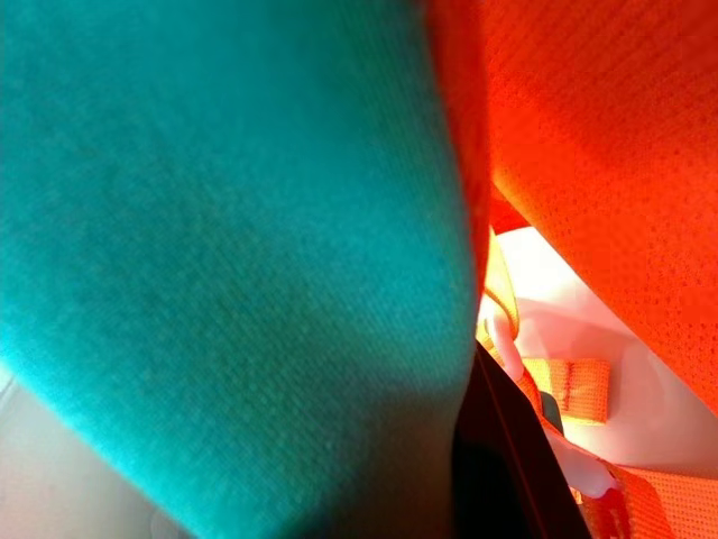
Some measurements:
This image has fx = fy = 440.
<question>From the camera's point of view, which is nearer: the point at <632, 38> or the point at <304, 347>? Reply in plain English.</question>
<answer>The point at <304, 347> is nearer.</answer>
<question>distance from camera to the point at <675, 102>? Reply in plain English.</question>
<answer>Roughly 8.4 cm.</answer>
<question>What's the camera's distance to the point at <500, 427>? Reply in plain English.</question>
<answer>That's 6.4 cm.</answer>
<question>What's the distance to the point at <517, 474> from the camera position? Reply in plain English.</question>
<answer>I'd estimate 6.0 cm.</answer>
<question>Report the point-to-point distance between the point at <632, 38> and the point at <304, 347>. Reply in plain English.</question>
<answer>I get 8.4 cm.</answer>
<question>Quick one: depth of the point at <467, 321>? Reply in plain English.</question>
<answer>Somewhere near 6.4 cm.</answer>
